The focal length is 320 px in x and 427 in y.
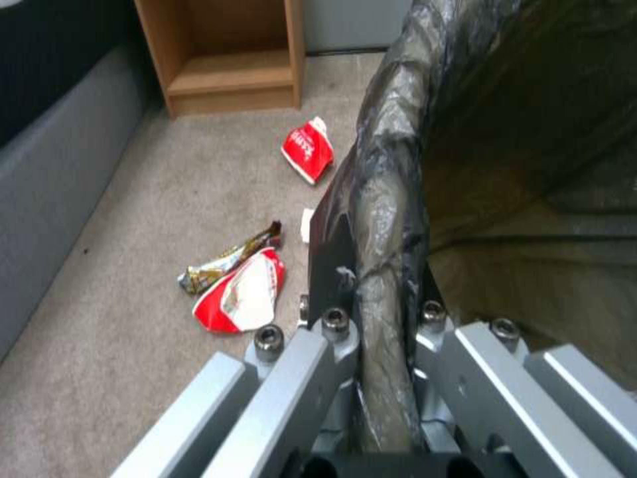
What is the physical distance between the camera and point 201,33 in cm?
108.5

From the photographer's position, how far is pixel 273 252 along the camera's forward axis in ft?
1.970

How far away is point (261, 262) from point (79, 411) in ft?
1.013

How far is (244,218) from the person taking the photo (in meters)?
0.691

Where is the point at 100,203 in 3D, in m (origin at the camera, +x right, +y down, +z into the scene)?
(-0.503, -0.066, 0.742)

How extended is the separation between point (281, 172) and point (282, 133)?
5.62 inches

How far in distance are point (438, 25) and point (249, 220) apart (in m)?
0.586

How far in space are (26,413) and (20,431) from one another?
2.0 cm

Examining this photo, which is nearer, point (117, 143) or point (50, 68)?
point (50, 68)

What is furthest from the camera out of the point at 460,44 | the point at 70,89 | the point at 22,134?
the point at 70,89

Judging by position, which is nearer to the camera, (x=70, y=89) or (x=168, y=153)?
(x=70, y=89)

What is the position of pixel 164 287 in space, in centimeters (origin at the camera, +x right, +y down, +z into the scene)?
(-28.1, 6.4, 59.2)

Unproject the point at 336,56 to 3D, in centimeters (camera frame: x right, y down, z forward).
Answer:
(7.0, -49.5, 115.2)

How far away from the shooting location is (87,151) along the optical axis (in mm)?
700

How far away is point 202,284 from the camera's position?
557mm

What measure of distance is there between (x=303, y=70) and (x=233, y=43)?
0.252 m

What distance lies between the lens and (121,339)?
533 mm

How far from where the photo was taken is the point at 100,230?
2.271ft

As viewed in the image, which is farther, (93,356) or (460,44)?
(93,356)

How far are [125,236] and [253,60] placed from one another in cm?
57.1

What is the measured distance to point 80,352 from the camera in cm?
52.3

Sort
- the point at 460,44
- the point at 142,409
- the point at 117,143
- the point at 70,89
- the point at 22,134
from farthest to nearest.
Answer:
the point at 117,143, the point at 70,89, the point at 22,134, the point at 142,409, the point at 460,44

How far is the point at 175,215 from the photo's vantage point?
0.708 meters
